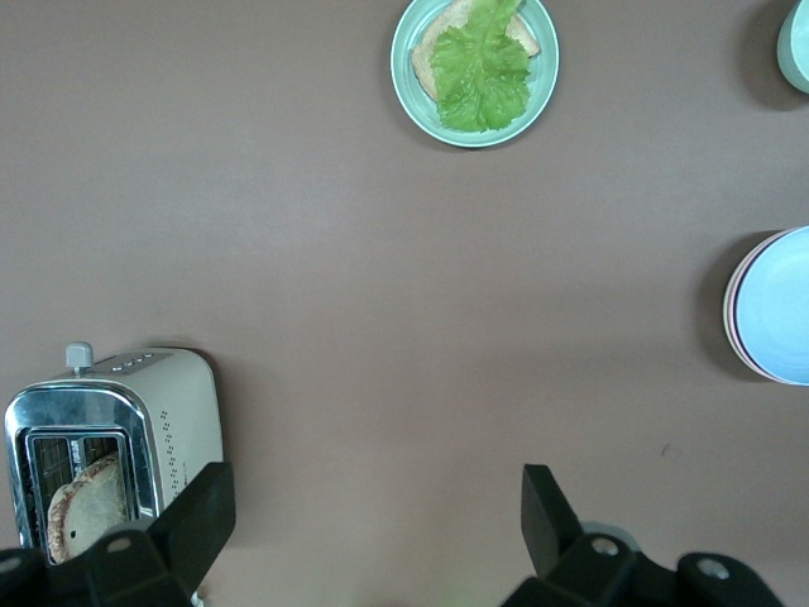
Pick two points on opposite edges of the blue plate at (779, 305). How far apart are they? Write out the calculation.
Real span ≈ 16.3 cm
Edge pixels: (771, 243), (771, 376)
Span in the image = 376 - 243 = 133 px
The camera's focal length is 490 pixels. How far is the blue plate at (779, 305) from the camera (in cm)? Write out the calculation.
Depth = focal length · real span / span in the image = 490 · 16.3 / 133 = 60.1 cm
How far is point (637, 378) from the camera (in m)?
0.65
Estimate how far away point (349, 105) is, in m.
0.62
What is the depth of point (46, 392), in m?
0.50
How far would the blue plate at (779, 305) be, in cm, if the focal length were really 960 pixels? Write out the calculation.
Depth = focal length · real span / span in the image = 960 · 16.3 / 133 = 117.7 cm
